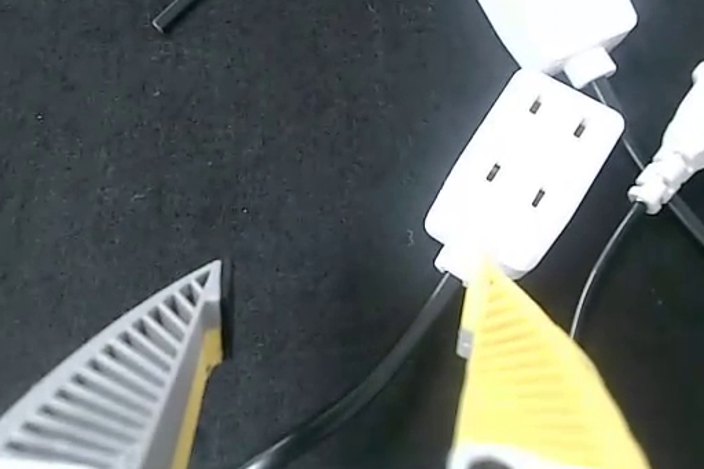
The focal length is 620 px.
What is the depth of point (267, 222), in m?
0.181
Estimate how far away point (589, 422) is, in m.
0.085
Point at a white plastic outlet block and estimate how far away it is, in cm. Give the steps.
Position in the image: (532, 158)
Opposite edges: (460, 278), (574, 89)
Size in the image = √((574 - 460)² + (278 - 89)²) = 221 px
Real size ≈ 5.7 cm
Distance = focal length × real size / size in the image = 620 × 5.7 / 221 = 16.0 cm
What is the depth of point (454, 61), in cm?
19.0
